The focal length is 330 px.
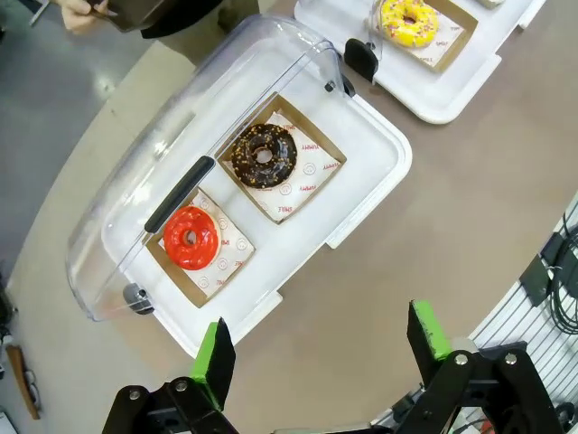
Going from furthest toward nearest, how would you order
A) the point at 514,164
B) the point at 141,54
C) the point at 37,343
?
the point at 37,343 > the point at 141,54 > the point at 514,164

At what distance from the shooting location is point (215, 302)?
0.49 m

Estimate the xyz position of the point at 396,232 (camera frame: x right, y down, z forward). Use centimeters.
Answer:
(15.2, 1.6, 44.4)

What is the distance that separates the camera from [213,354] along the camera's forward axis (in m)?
0.11

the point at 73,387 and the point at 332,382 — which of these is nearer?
the point at 332,382

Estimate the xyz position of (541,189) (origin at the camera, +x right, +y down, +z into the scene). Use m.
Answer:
(0.391, -0.049, 0.398)

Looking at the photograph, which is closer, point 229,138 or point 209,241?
point 229,138

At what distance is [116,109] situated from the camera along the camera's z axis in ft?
5.09

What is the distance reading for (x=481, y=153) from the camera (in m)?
0.42

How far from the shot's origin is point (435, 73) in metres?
0.42

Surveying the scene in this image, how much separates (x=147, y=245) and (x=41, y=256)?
5.897 ft

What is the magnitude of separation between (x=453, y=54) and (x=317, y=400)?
0.58 m

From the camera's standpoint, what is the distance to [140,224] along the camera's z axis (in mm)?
305

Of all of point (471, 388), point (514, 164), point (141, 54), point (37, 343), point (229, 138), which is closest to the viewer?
point (471, 388)

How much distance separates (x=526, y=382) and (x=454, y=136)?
431mm

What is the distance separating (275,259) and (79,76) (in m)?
1.99

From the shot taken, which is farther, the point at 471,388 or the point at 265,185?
the point at 265,185

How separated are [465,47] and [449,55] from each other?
0.128 feet

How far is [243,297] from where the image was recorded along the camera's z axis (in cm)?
48.0

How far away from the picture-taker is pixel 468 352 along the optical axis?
0.295ft

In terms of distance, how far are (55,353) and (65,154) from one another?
4.238ft

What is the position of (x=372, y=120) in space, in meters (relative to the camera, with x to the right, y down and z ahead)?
(0.116, -0.138, 0.427)

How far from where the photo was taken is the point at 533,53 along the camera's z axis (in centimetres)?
39.2
